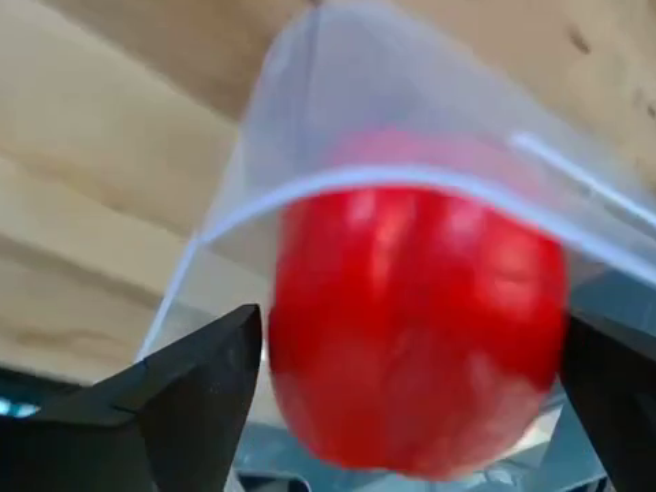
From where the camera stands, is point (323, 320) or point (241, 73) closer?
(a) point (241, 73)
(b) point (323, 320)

b

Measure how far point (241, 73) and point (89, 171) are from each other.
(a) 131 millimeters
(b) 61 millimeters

b

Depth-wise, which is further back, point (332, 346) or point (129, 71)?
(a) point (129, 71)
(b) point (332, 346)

a

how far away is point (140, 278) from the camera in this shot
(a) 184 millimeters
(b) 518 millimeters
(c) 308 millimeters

a

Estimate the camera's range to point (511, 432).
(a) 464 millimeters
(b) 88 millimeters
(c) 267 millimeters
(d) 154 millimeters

b

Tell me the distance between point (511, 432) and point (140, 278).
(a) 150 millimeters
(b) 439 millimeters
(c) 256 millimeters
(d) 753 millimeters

a

